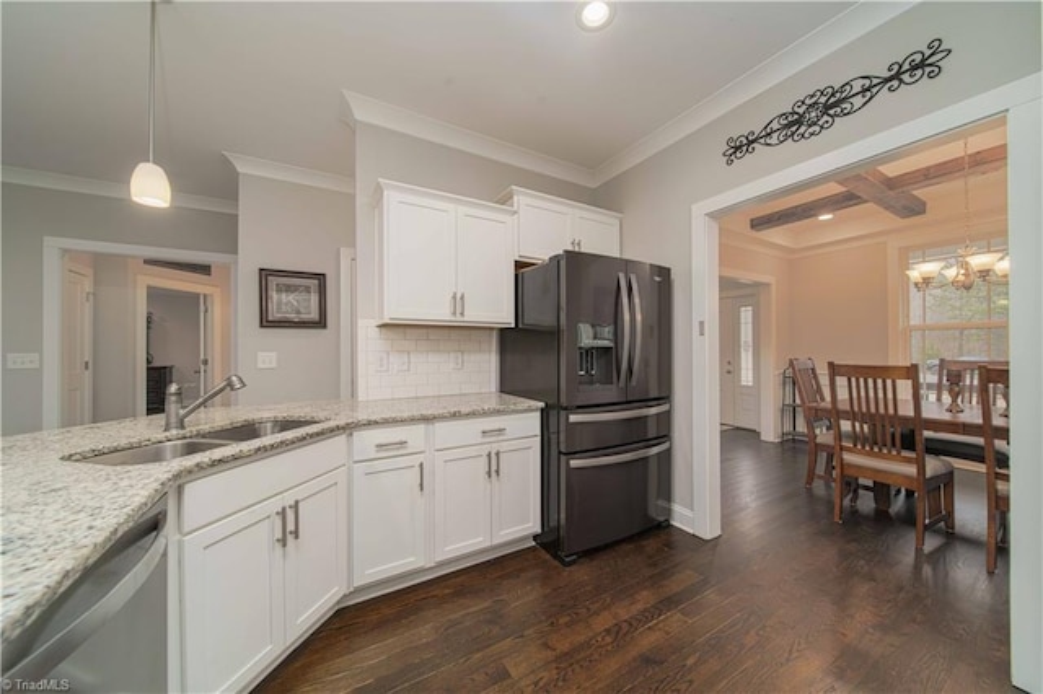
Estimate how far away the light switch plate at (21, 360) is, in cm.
308.0
